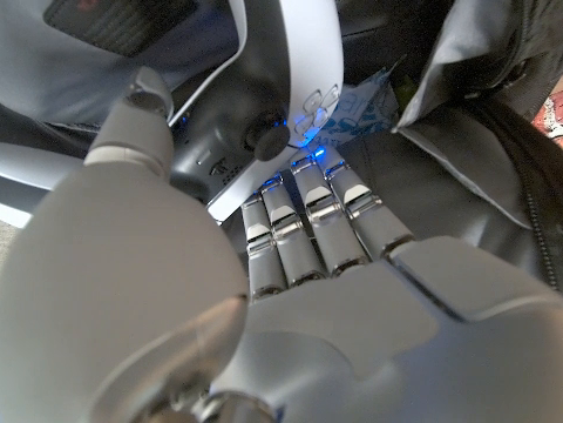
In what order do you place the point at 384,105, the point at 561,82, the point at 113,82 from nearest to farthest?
the point at 113,82 → the point at 384,105 → the point at 561,82

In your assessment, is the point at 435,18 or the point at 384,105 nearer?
the point at 435,18

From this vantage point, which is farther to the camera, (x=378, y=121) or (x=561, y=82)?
(x=561, y=82)

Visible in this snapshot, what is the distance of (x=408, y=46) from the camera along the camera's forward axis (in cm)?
21.2

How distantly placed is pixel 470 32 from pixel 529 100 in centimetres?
10.0

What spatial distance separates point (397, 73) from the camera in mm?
236

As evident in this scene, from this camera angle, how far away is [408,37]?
0.204 m

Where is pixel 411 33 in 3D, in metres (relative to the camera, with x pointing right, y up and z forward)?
(0.096, 0.122, 0.201)

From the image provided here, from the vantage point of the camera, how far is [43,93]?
0.171 metres

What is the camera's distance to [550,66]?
0.154 metres

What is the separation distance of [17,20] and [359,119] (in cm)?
22.7

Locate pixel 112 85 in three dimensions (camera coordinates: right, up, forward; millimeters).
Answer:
(-120, 82, 183)

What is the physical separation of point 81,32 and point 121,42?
0.018 metres

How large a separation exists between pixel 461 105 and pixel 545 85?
0.055m

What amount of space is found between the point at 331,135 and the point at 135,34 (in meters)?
0.166

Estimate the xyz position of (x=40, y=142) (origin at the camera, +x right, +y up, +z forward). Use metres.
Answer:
(-0.187, 0.049, 0.197)

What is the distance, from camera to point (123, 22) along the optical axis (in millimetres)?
132

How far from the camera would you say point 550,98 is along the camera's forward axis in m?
0.458

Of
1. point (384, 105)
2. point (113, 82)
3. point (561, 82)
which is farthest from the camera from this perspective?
point (561, 82)

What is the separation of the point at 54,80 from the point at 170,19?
8.9 cm

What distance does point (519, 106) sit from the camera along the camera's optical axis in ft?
0.577

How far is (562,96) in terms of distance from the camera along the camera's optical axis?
1.478 feet
